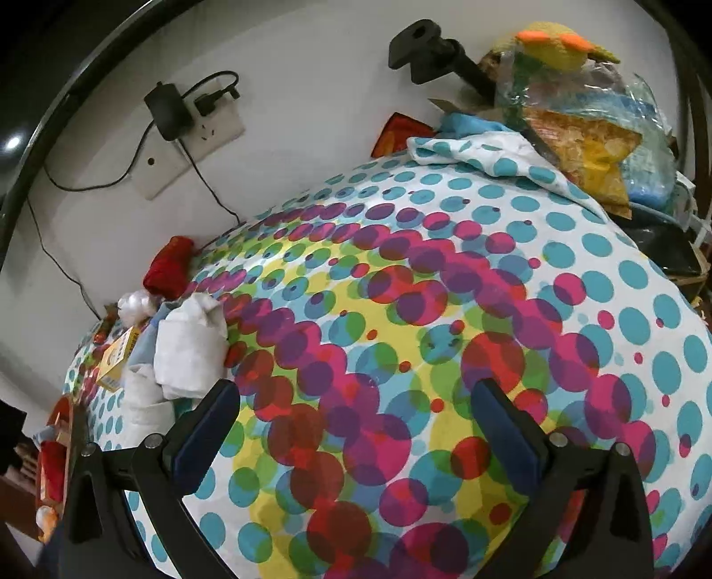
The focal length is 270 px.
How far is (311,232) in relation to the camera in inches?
10.29

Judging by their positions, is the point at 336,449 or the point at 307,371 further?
the point at 307,371

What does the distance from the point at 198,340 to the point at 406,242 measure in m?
0.164

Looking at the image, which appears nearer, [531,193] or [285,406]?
[285,406]

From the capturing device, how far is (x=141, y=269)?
0.351m

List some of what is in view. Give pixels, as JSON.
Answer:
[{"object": "plastic snack bag", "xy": [583, 147]}, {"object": "black clamp stand", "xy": [426, 48]}, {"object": "yellow knitted toy", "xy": [560, 46]}]

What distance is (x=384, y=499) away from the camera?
0.314 ft

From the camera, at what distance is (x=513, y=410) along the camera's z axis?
0.077 meters

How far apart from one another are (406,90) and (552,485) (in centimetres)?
39.8

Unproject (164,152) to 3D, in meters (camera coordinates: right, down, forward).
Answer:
(-0.244, -0.192, 0.249)

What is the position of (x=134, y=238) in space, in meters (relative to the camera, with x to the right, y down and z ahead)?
(-0.341, -0.099, 0.313)

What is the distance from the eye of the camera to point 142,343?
172mm

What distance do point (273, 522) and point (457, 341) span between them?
13.4 centimetres

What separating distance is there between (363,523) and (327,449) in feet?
0.138

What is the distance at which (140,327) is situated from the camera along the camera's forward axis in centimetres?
29.7

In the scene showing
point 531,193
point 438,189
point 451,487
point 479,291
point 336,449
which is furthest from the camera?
point 438,189

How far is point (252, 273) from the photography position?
25.6cm

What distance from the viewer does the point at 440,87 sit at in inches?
10.86
